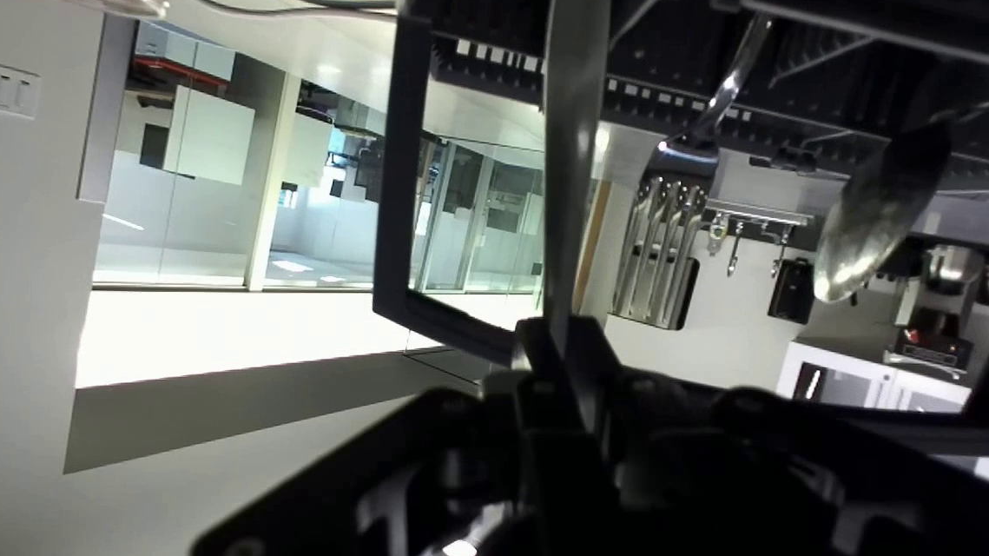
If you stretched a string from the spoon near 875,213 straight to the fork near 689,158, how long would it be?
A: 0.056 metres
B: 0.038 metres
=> A: 0.056 metres
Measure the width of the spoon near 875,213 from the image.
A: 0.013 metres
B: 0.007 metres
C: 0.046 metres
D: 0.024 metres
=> D: 0.024 metres
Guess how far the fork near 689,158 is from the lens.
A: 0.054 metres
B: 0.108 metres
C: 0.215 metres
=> C: 0.215 metres
